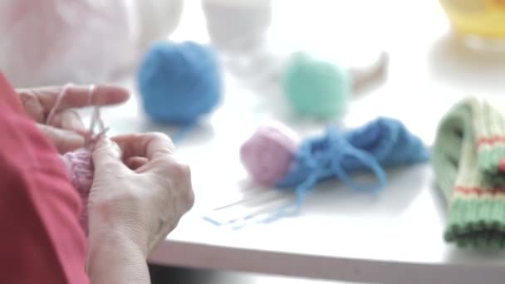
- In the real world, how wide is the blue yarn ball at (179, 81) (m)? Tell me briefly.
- Probably around 0.10 m.
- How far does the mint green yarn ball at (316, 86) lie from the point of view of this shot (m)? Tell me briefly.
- That's 1.37 m.
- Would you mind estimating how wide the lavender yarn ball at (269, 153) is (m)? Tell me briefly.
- That'd be about 0.06 m.
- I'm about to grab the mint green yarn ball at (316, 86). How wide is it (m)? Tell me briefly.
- About 0.08 m, judging by the image.
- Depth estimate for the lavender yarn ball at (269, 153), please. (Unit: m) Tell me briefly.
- Roughly 1.25 m from the viewpoint.
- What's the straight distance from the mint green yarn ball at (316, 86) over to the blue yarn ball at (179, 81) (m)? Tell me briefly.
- Approximately 0.15 m.
